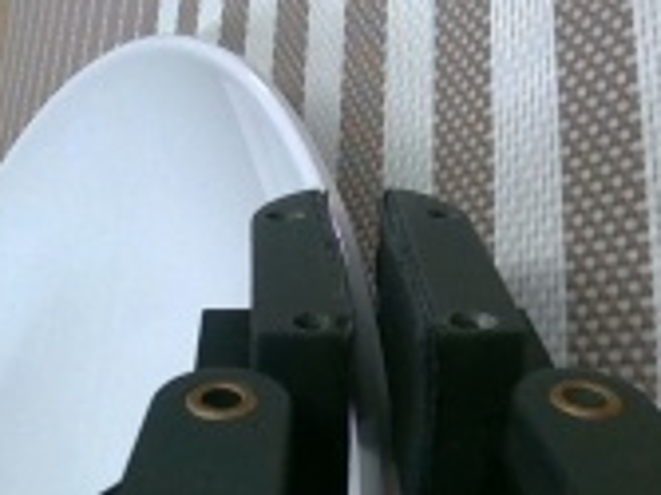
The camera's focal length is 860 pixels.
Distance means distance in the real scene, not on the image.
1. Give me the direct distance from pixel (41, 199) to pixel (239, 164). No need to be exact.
8 cm.
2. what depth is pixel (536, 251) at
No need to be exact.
11 cm.
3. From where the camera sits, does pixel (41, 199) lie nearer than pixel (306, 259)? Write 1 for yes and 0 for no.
0
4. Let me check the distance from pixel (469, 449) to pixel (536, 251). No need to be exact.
4 cm.
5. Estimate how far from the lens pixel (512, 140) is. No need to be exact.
12 cm.
